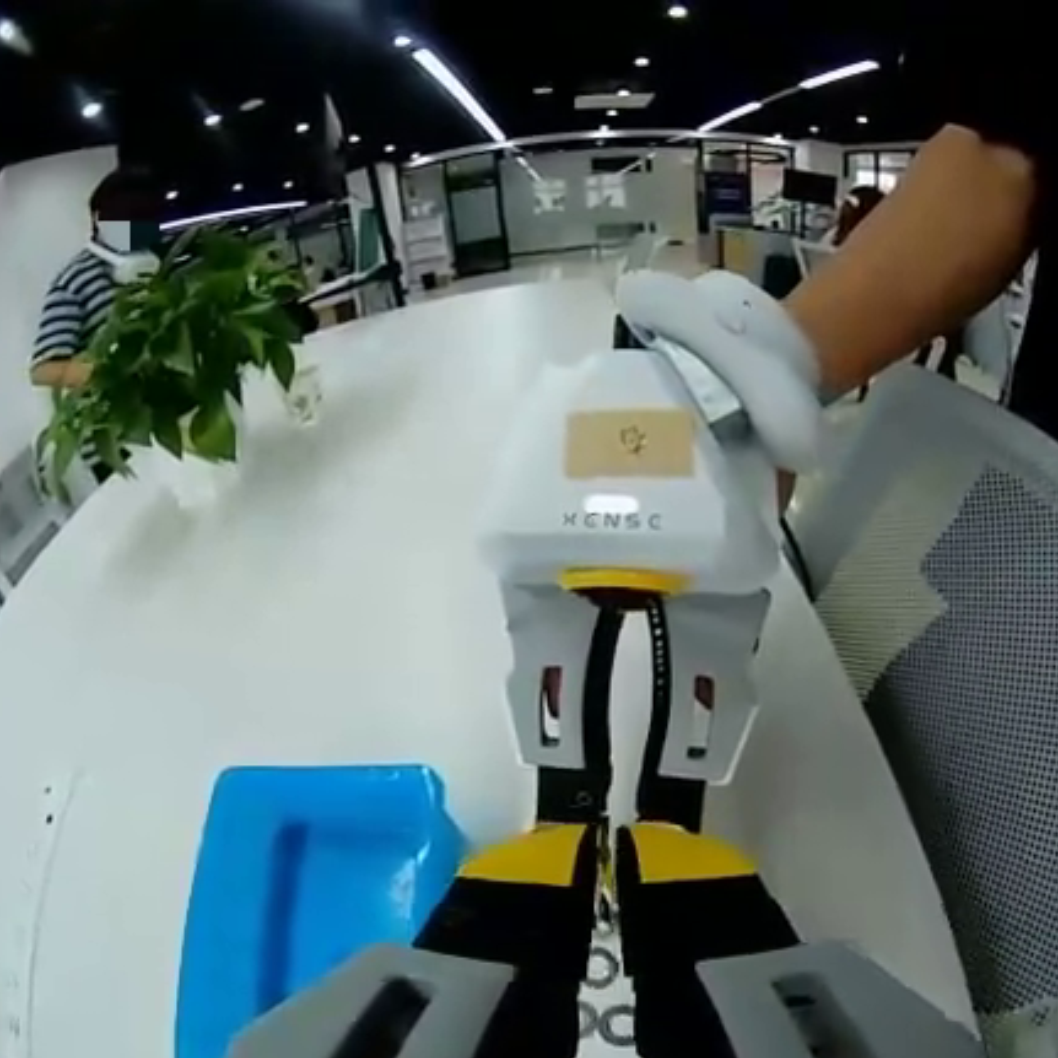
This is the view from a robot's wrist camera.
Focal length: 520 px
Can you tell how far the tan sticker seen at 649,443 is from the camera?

10 centimeters

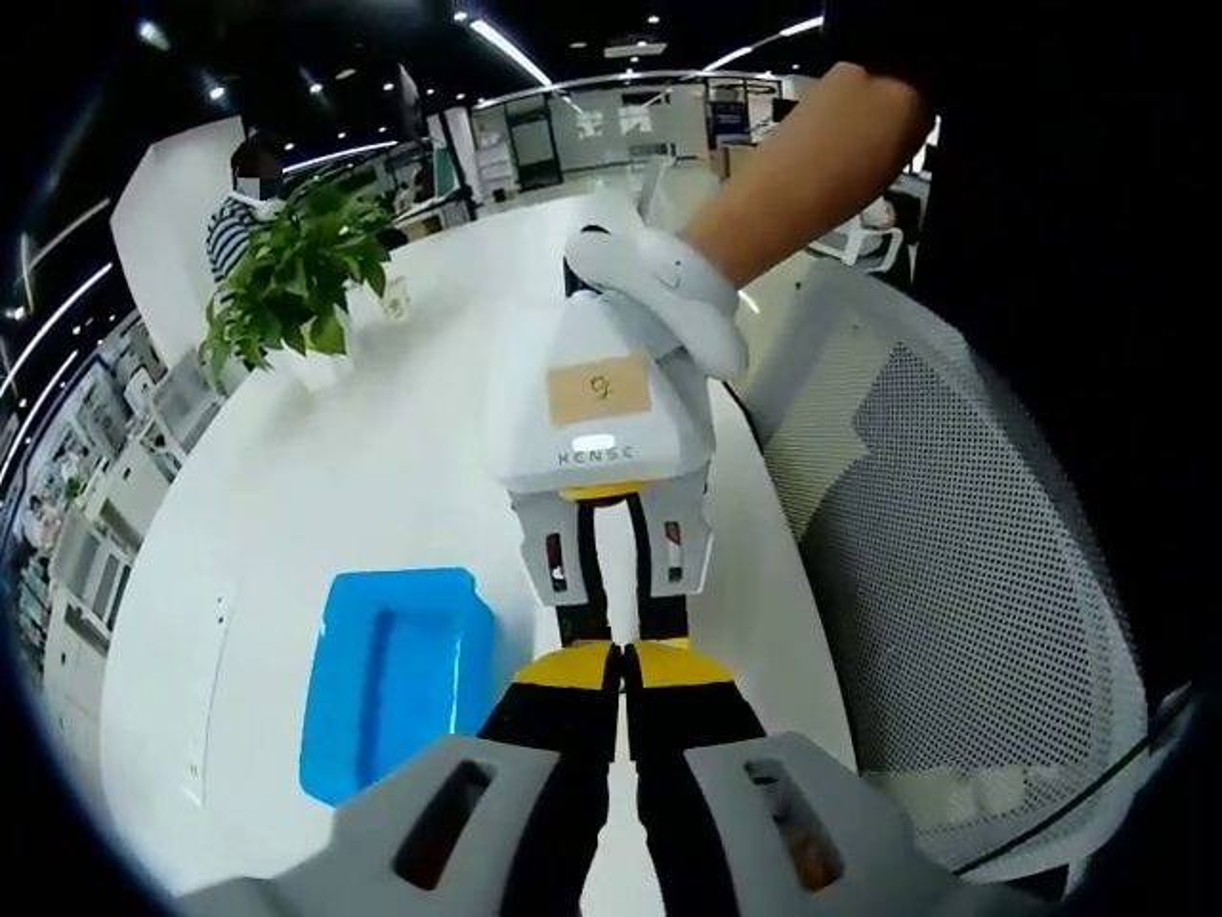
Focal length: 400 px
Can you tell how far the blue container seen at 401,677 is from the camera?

23 centimeters

